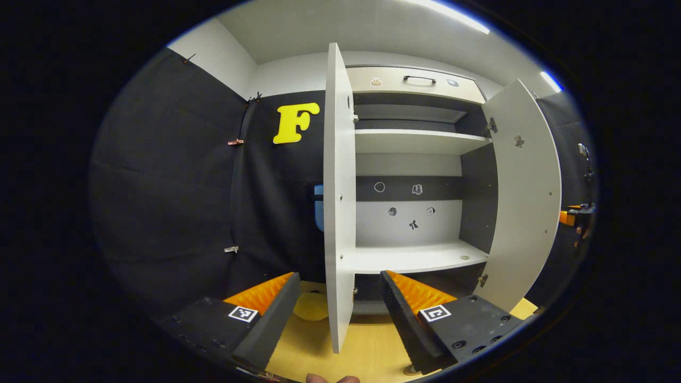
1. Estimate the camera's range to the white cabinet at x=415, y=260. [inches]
19.4
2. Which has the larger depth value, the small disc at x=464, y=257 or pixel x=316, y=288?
pixel x=316, y=288
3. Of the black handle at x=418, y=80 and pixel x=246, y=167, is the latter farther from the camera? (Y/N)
Y
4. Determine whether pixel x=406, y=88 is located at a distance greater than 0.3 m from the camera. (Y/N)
Y
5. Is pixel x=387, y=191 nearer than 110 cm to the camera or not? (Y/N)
Y
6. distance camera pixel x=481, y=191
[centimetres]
48.0
